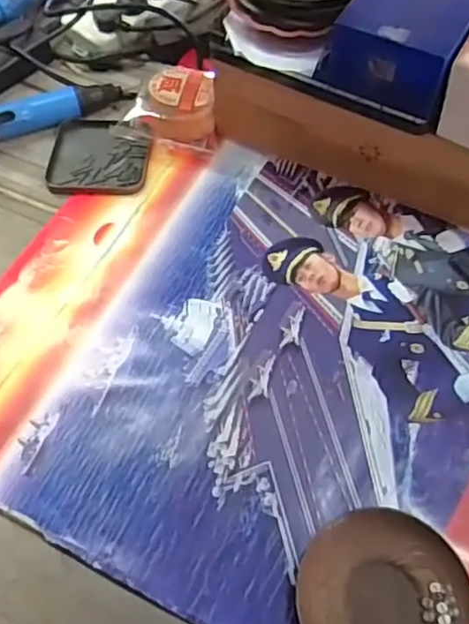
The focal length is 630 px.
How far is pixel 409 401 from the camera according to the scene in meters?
0.510

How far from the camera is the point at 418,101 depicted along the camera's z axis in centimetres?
50.1

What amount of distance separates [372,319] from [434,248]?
0.114 metres

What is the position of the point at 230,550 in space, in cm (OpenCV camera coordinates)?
(-0.3, 16.8, 44.9)

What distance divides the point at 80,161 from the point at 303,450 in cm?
38.4

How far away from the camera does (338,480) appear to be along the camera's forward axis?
1.560ft

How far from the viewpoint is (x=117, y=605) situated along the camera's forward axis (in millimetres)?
428

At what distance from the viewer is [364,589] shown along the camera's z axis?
0.429 m

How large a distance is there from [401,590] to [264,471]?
12.2 cm

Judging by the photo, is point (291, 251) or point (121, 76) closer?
point (291, 251)

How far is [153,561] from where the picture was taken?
1.458ft

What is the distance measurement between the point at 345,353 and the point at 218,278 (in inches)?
5.28

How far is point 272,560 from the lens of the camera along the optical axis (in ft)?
1.463

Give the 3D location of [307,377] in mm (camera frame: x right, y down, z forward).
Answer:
(61, 54, 524)

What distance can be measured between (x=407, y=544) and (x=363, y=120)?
36.3 centimetres

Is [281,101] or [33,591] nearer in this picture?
[33,591]

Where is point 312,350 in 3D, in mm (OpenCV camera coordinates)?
(66, 33, 536)

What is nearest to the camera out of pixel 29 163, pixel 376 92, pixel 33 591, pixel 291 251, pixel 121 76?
pixel 33 591

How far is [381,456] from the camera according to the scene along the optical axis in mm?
485

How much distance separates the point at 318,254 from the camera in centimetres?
59.3

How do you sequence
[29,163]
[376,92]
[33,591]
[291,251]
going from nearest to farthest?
[33,591], [376,92], [291,251], [29,163]

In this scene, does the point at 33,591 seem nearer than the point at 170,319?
Yes

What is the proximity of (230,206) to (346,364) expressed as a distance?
7.95 inches
